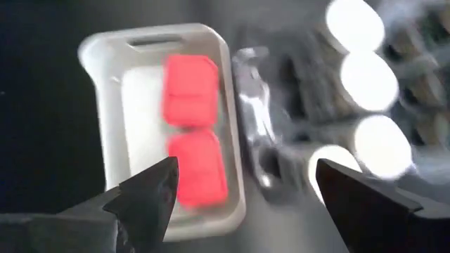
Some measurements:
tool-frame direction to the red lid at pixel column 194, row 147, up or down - Down
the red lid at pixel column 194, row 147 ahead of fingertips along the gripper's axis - 9.9cm
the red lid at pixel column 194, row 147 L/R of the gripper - Left
